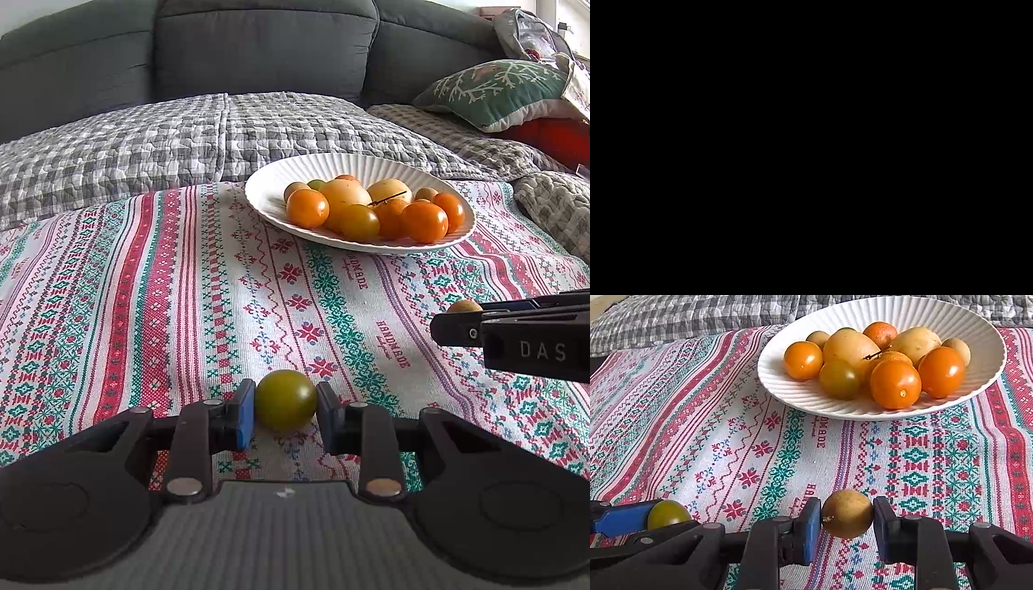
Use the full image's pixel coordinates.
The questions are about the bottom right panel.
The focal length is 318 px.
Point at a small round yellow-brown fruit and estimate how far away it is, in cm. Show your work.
Position in the image: (847, 513)
Opposite edges: (847, 489), (847, 539)
Apparent span = 539 − 489 = 50 px
Real span ≈ 2.1 cm
Distance = focal length × real span / apparent span = 318 × 2.1 / 50 = 13.4 cm
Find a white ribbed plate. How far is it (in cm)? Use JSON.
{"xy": [938, 313], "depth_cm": 29.8}
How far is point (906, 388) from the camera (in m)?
0.183
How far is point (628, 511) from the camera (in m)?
0.153
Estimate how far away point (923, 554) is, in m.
0.075
